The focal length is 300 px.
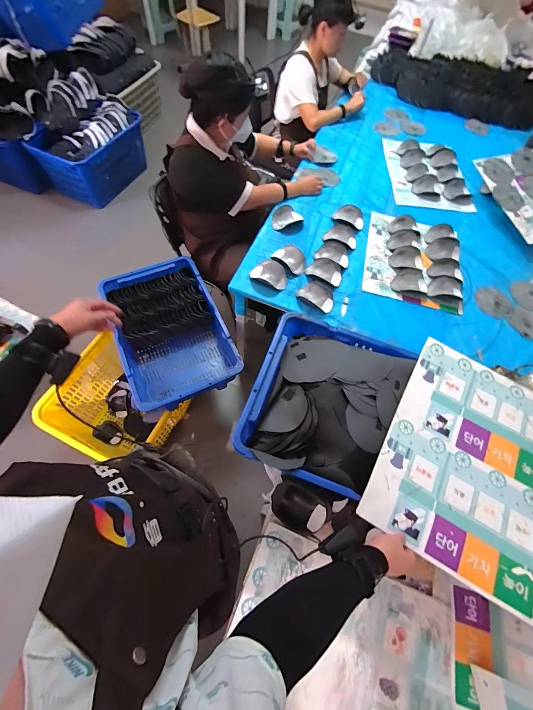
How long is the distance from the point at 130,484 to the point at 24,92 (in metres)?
2.559

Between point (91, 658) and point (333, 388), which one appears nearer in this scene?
point (91, 658)

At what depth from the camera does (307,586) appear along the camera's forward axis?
490 millimetres

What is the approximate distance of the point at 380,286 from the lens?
1.178 metres

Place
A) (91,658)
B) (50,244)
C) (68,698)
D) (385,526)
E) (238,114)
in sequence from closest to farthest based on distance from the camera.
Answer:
(68,698)
(91,658)
(385,526)
(238,114)
(50,244)

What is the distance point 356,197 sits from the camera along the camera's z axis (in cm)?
142.0

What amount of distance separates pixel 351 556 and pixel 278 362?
0.466 meters

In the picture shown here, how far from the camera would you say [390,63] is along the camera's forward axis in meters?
2.008

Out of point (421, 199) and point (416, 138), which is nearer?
point (421, 199)

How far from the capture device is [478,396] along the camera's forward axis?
816 mm

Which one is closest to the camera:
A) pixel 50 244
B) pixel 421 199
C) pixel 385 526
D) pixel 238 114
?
pixel 385 526

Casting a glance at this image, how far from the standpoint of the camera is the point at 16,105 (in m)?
1.833

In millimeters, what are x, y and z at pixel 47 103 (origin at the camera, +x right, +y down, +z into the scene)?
(-1383, -1588, 1904)

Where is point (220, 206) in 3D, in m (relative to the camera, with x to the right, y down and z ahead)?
(-0.199, -0.638, 1.292)

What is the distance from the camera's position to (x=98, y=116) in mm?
2072

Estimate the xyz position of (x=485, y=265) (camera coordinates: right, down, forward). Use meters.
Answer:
(0.937, -0.383, 1.289)

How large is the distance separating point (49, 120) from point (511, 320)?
9.299 feet

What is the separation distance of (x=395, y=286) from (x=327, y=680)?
1.183m

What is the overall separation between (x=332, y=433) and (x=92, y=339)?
1153mm

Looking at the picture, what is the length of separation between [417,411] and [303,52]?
1.996m

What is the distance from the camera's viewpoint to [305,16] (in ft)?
5.142

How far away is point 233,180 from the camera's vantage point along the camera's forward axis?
1.234 m

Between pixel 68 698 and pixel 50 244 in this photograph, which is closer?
pixel 68 698
